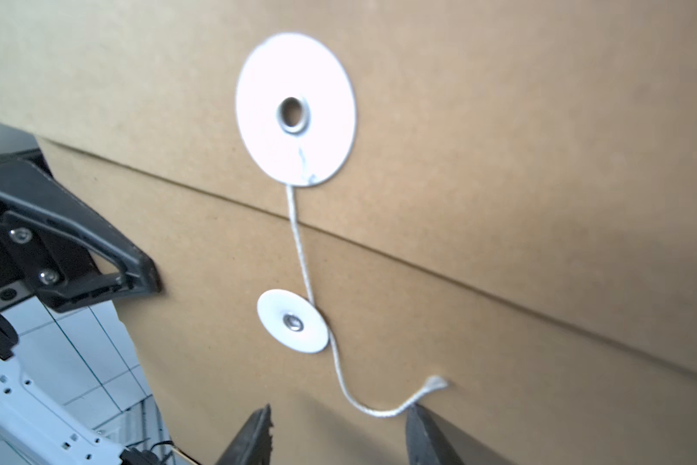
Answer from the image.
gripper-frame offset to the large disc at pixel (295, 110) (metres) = 0.01 to the left, then 0.09 up, then 0.01 forward
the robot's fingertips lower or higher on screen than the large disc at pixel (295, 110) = lower
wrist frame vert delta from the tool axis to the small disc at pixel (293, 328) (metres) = 0.02 up
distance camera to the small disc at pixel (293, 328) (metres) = 0.10
